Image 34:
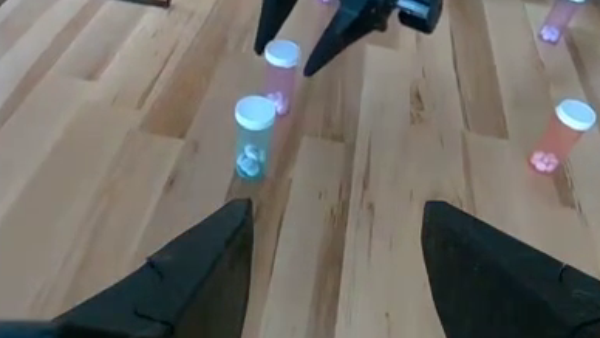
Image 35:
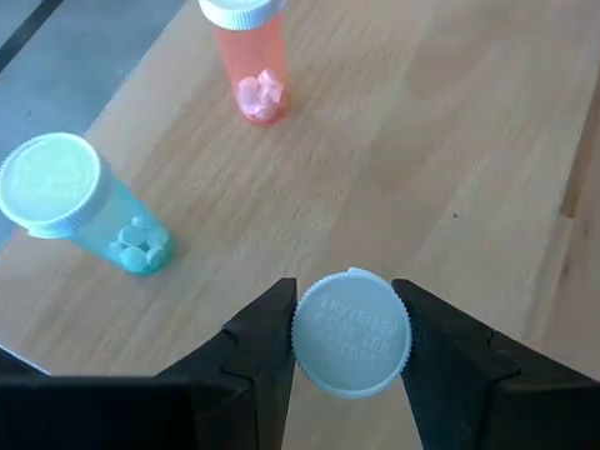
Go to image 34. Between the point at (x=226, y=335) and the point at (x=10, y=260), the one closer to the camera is the point at (x=226, y=335).
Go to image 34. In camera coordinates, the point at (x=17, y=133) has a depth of 37.1 cm.
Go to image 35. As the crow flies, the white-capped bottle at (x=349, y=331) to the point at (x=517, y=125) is 13.7 cm.
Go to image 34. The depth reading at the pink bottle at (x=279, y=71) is 37.8 cm.
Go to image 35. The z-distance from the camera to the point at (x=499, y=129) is 17.1 cm.
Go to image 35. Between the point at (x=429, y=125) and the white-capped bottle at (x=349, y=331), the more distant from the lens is the point at (x=429, y=125).
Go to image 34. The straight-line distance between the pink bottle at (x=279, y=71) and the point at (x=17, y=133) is 20.1 cm.
